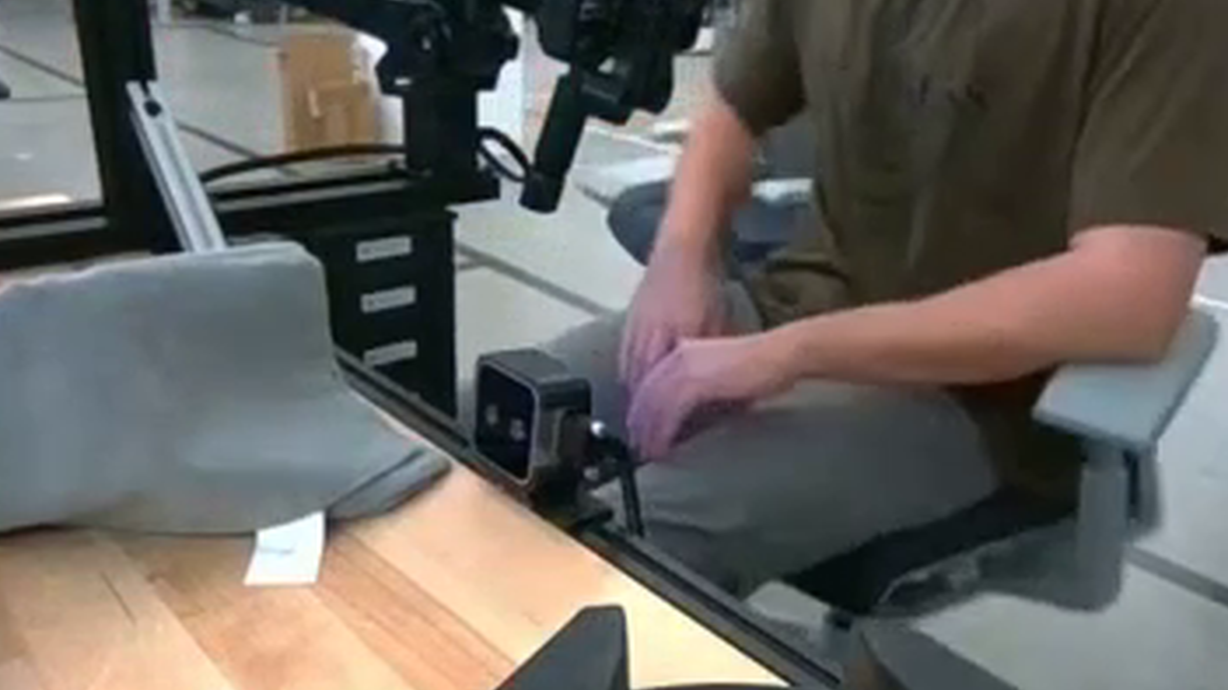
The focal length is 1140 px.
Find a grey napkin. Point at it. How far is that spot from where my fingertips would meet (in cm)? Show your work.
Where the fingertips would meet: pixel (741, 658), depth: about 11.0 cm
Grey napkin: pixel (124, 397), depth: about 42.2 cm
Ahead = object depth - fingertip depth = 42.2 - 11.0 = 31.2 cm
Right of the fingertips: about -20.1 cm
Down from the fingertips: about -4.2 cm
Total distance = sqrt(ahead^2 + right^2 + down^2) = sqrt(31.2^2 + (-20.1)^2 + (-4.2)^2) = 37.4 cm
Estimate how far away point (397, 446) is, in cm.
48.6
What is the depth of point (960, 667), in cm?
9.0
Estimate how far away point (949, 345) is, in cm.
67.0
